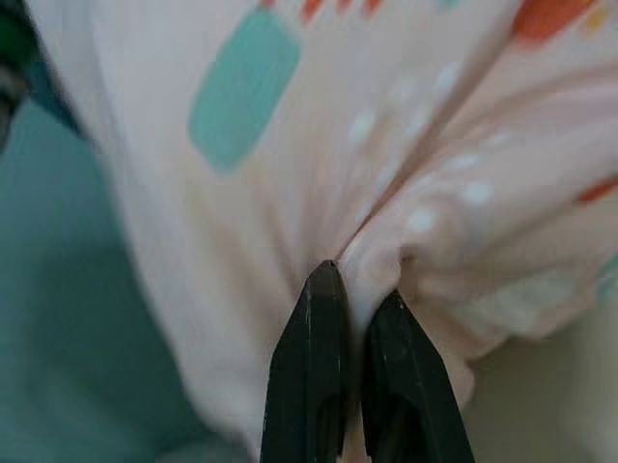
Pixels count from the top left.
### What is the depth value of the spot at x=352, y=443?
7.6 centimetres

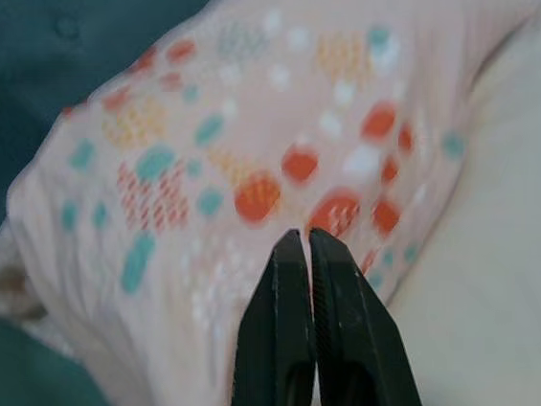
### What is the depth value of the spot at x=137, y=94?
34.4 centimetres

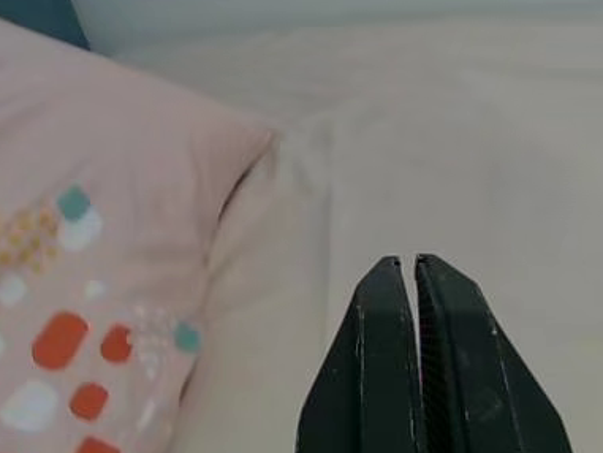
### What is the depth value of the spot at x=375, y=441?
7.0 centimetres

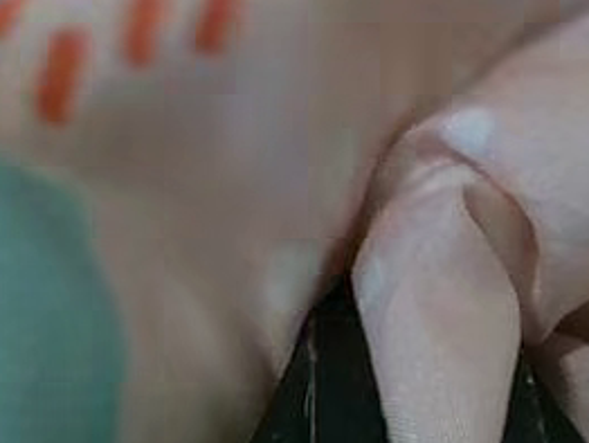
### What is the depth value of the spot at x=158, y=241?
8.4 centimetres

